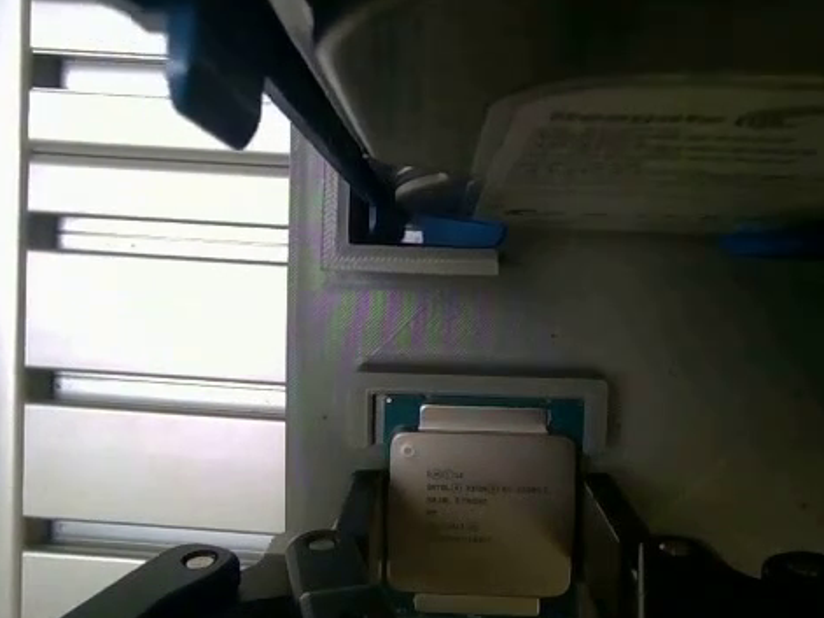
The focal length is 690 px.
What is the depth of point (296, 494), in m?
0.169
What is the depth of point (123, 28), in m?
0.169
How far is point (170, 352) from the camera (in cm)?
17.4
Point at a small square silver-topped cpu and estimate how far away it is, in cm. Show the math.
Location: (481, 510)
Edges: (478, 593), (484, 432)
Apparent span = √((484 − 478)² + (593 − 432)²) = 161 px
Physical span ≈ 3.6 cm
Distance = focal length × physical span / apparent span = 690 × 3.6 / 161 = 15.4 cm
